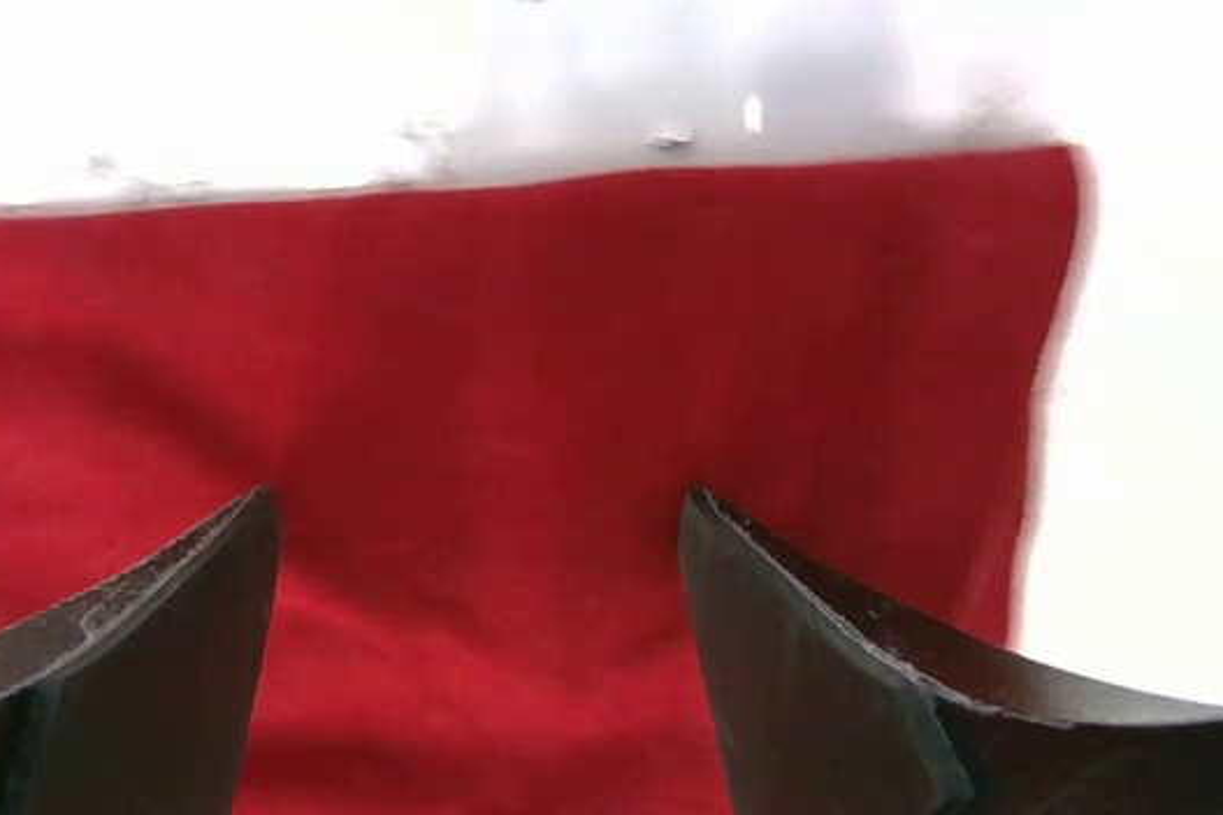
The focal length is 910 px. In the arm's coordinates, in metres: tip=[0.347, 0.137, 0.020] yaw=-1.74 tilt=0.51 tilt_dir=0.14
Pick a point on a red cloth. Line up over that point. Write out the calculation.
Red cloth: pixel (479, 386)
Going straight down, the gripper lands at: (479, 508)
Error right in the picture ≈ 0.000 m
Error up in the picture ≈ 0.021 m
Picture right, in the arm's axes = (cos(yaw), sin(yaw)) = (cos(-1.74), sin(-1.74)) = (-0.168, -0.986)
Picture up, in the arm's axes = (-sin(yaw), cos(yaw)) = (0.986, -0.168)
Move = error right × picture right + error up × picture up = 0.000 × (-0.168, -0.986) + 0.021 × (0.986, -0.168) = (0.021, -0.004) m
Goal = tip + move = (0.347, 0.137) + (0.021, -0.004) = (0.368, 0.133) m
Length of the move = √(0.021² + (-0.004)²) = 0.021 m
Lined up to begin with (within 0.02 m)? 0.021 ≥ 0.02, so no
